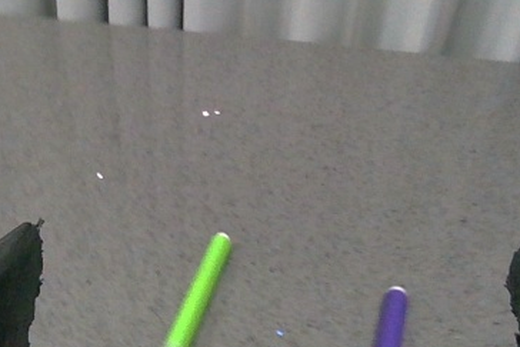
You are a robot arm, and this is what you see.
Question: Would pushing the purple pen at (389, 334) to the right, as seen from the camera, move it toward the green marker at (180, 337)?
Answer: no

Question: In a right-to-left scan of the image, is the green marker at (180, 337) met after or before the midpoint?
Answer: after

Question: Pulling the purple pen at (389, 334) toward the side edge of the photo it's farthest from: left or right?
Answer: left

